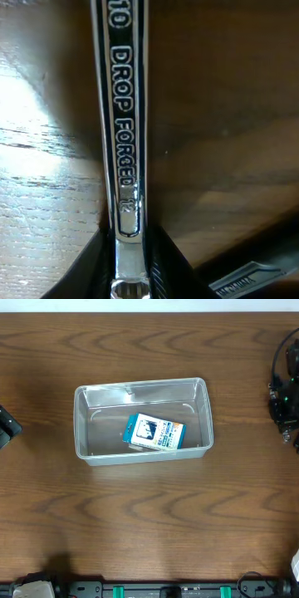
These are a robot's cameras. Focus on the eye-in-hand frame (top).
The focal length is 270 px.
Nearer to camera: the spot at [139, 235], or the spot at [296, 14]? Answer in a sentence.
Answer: Out of the spot at [139, 235] and the spot at [296, 14], closest to the camera is the spot at [296, 14].
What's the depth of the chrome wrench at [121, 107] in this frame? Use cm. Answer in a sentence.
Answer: In this image, the depth of the chrome wrench at [121, 107] is roughly 6.0 cm.
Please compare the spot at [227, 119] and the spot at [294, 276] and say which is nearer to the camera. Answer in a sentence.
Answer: Between the spot at [227, 119] and the spot at [294, 276], the one more in the foreground is the spot at [227, 119].
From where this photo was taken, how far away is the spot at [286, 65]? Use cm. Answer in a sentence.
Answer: The distance from the camera to the spot at [286, 65] comes out to 6.4 cm.
